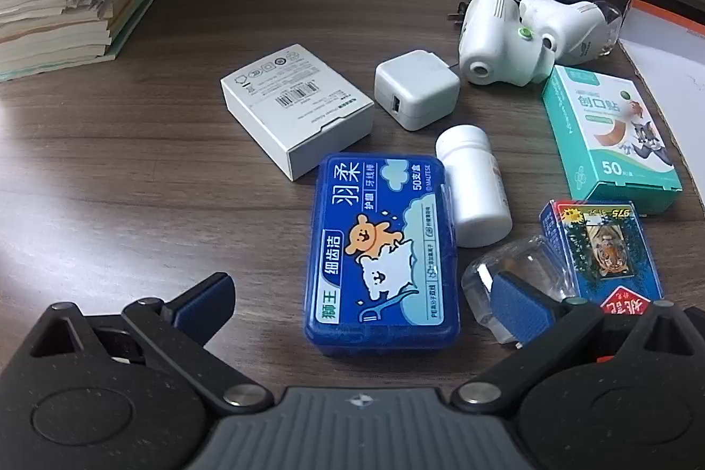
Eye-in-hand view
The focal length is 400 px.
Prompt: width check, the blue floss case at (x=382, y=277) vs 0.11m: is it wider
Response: No.

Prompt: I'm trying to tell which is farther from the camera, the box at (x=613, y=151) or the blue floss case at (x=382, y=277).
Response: The box, I'd say.

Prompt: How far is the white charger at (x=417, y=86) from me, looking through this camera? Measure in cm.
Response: Maybe 22.3cm.

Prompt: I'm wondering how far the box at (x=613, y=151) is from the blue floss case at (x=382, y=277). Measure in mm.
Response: About 154mm.

